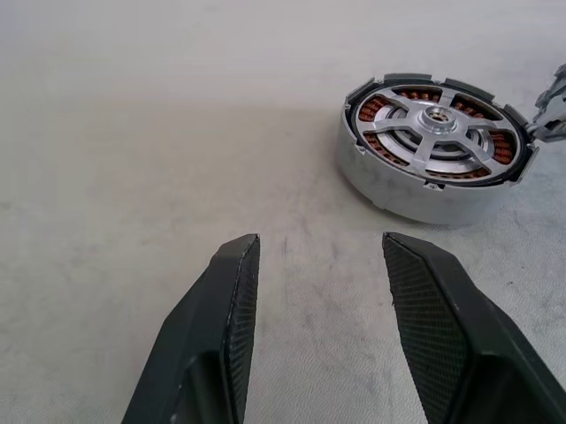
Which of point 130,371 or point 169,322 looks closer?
point 169,322

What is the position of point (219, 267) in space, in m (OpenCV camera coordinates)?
(-0.014, 0.012, 0.078)

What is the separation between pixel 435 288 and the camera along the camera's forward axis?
2.73 inches

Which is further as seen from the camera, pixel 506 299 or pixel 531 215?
pixel 531 215

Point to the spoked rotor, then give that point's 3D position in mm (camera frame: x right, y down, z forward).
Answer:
(434, 132), at (70, -38, 157)

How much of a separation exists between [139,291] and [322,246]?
7.7cm

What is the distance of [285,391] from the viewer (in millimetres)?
114

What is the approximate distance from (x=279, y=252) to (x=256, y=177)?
1.78 inches

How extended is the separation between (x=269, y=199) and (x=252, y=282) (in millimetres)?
70

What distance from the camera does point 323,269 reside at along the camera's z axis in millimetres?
144

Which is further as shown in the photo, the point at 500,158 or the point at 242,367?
the point at 500,158

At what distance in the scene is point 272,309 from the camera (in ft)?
0.431

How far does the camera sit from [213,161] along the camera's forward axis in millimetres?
179

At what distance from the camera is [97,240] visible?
0.478ft

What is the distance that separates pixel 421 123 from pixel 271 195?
0.079 meters

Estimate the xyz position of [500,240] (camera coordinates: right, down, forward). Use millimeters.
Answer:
(99, 12, 155)

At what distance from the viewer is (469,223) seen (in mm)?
155

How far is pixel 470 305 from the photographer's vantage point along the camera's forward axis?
0.212 ft
